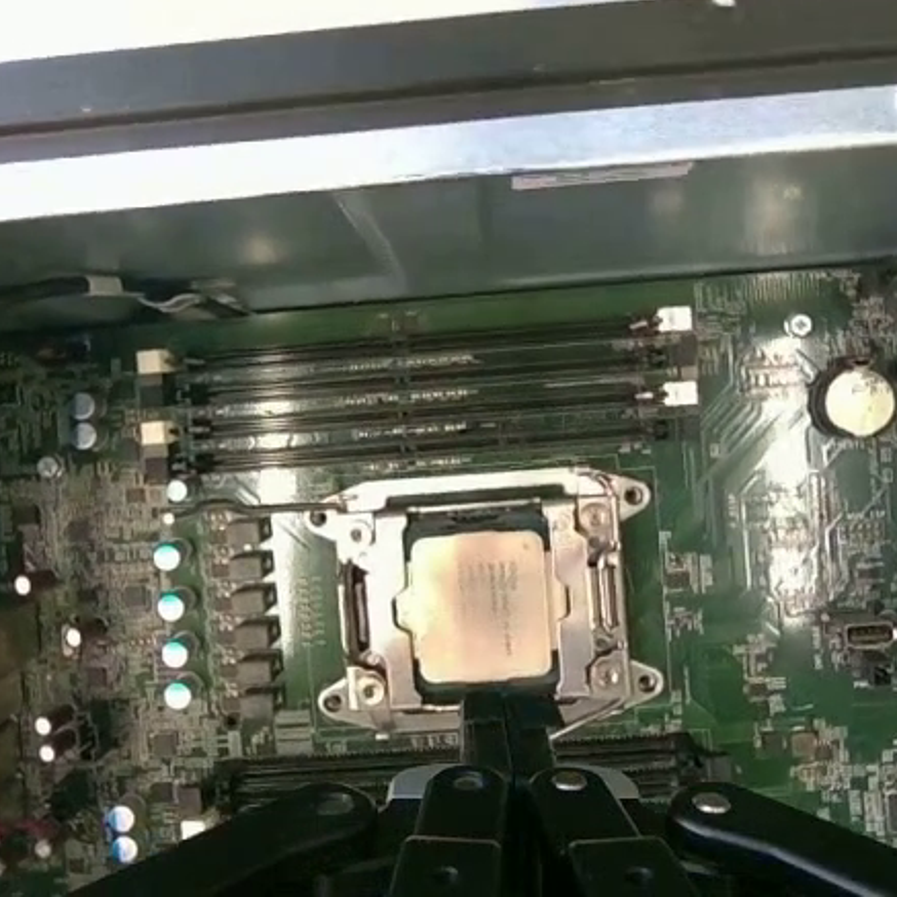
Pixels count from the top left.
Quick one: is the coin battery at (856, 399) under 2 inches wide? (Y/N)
Y.
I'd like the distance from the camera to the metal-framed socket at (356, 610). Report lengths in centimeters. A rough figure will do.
About 24 centimeters.
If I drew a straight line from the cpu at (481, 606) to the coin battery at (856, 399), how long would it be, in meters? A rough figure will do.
About 0.12 meters.
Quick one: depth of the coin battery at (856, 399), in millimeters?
About 235 millimeters.
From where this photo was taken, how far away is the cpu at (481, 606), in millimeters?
About 237 millimeters.
